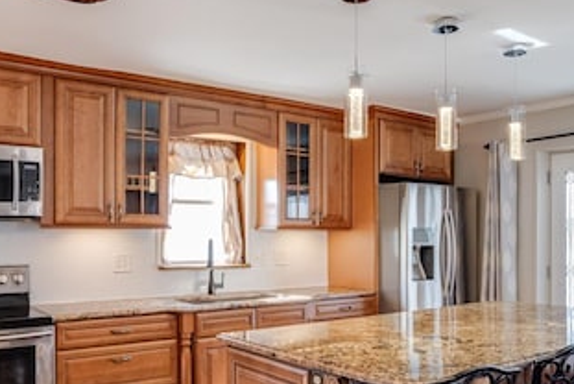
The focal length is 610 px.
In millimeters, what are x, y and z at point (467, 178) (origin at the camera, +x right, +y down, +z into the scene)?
(1667, -113, 5607)

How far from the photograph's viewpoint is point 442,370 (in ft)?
6.29

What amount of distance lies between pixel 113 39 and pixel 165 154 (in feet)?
3.41

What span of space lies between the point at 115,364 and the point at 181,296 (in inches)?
35.5

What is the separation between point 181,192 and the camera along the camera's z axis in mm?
4733

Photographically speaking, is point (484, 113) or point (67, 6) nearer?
point (67, 6)

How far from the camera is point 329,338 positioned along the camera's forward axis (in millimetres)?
2492

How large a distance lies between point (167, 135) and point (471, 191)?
282 centimetres

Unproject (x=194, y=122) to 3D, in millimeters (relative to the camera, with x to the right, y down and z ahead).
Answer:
(-666, -486, 4446)

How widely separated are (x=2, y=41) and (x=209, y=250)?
1.97 meters

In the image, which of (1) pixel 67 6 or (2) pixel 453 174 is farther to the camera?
(2) pixel 453 174

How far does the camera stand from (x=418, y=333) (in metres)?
2.67

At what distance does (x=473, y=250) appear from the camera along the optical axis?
5446 millimetres

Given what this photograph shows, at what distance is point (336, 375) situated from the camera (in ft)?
6.60

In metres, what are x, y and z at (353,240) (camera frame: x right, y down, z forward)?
(0.58, 0.44, 5.24)

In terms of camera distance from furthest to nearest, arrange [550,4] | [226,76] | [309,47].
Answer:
[226,76] → [309,47] → [550,4]

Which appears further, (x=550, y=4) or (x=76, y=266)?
(x=76, y=266)

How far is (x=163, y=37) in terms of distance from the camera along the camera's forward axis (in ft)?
11.2

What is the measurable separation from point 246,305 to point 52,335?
1286 millimetres

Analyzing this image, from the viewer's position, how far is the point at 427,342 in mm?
2439

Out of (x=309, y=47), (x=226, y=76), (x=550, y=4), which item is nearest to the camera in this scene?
(x=550, y=4)

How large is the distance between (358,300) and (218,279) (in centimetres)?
116

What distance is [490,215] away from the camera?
5.18m
